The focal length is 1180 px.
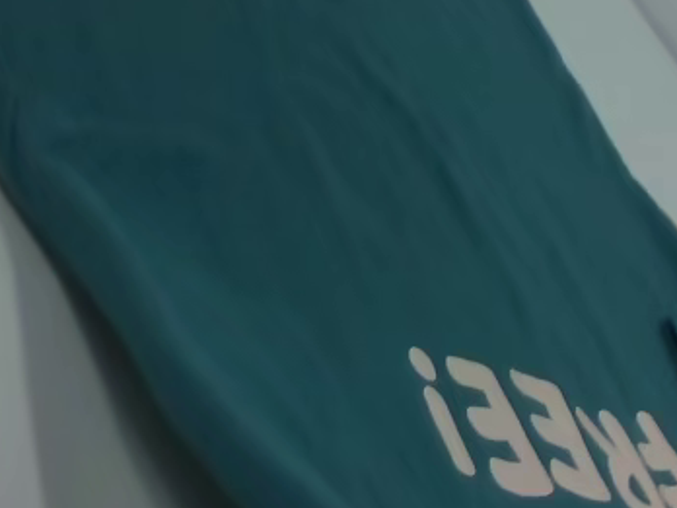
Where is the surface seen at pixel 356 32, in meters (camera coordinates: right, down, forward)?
(0.009, -0.107, 0.571)

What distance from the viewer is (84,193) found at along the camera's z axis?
0.328m

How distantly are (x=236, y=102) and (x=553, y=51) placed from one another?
0.420m

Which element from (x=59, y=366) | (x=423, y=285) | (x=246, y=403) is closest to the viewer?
(x=59, y=366)

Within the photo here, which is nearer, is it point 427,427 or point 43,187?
point 43,187

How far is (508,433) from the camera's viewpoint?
416 mm

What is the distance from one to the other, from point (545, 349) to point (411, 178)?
90 mm

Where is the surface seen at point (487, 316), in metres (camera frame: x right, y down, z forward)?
(0.058, 0.024, 0.468)

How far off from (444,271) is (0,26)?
197 millimetres

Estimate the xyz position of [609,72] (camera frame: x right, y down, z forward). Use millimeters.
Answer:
(208, -139, 923)

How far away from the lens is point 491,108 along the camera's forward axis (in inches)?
25.47

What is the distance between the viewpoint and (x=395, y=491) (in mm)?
342

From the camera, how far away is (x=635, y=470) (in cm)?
47.1

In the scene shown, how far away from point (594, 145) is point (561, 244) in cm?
16.9

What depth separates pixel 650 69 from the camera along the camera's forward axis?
1.049 m

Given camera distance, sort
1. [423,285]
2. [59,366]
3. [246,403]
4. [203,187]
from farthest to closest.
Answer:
[423,285] → [203,187] → [246,403] → [59,366]

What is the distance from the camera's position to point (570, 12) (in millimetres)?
967

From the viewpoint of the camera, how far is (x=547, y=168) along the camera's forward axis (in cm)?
64.7

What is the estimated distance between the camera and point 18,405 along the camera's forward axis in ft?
0.873

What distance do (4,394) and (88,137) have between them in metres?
0.107

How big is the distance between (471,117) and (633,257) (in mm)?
122

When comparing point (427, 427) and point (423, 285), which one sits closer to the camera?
point (427, 427)
